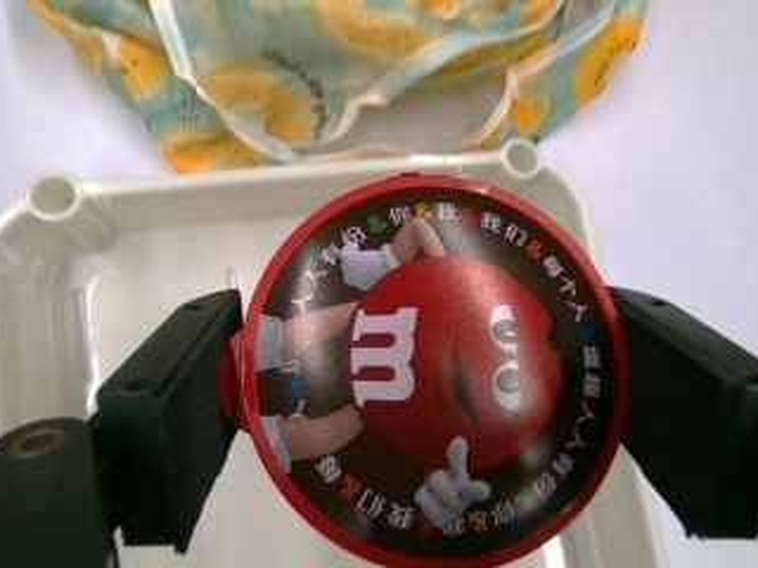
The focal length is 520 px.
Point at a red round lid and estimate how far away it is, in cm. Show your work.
Pixel: (420, 460)
Endpoints: (242, 370), (626, 370)
Size in the image = 626 − 242 = 384 px
True size ≈ 6.1 cm
Depth = focal length × true size / size in the image = 520 × 6.1 / 384 = 8.3 cm
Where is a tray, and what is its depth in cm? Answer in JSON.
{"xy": [103, 252], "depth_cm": 19.4}
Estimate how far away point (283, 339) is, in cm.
8.1
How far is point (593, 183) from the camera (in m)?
0.247
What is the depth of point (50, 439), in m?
0.065
